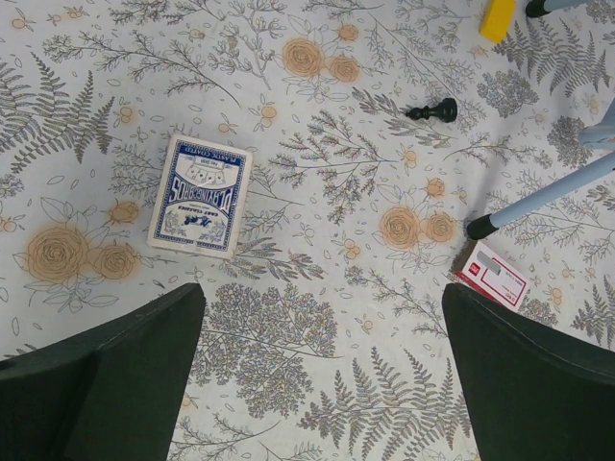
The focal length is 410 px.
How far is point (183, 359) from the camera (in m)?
0.126
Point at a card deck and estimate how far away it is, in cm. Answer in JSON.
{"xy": [202, 195], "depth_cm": 32.2}
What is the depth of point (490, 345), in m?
0.107
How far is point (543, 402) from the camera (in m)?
0.081
